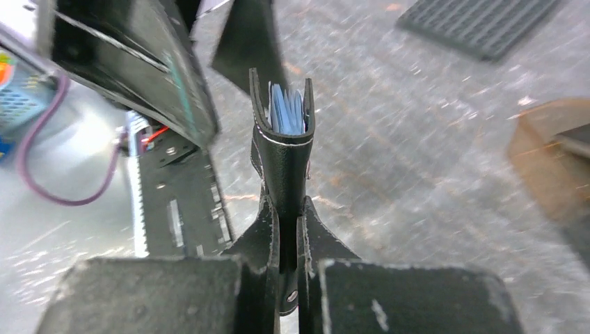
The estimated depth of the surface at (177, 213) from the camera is 39.7 cm.
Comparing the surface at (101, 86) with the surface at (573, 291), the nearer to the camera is the surface at (101, 86).
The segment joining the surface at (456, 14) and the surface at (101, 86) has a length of 40.4 cm.
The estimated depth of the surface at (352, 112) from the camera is 37.8 cm.
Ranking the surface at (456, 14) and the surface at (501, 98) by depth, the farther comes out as the surface at (456, 14).
